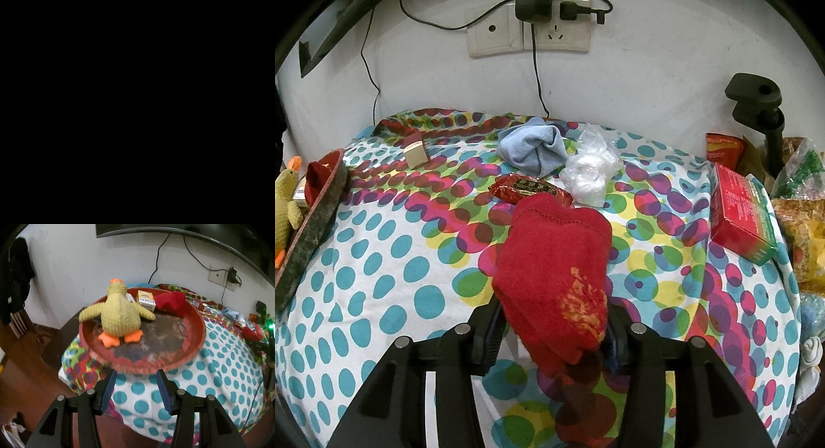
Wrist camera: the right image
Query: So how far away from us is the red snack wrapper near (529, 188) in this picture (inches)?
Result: 6.4 inches
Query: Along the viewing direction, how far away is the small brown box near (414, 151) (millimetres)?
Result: 216 millimetres
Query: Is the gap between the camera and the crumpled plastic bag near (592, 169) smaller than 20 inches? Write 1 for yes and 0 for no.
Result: 1
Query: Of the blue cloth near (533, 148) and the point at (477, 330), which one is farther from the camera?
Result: The blue cloth near (533, 148)
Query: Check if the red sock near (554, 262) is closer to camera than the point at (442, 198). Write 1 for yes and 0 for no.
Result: 1
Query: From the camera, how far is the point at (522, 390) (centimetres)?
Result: 9.1 centimetres
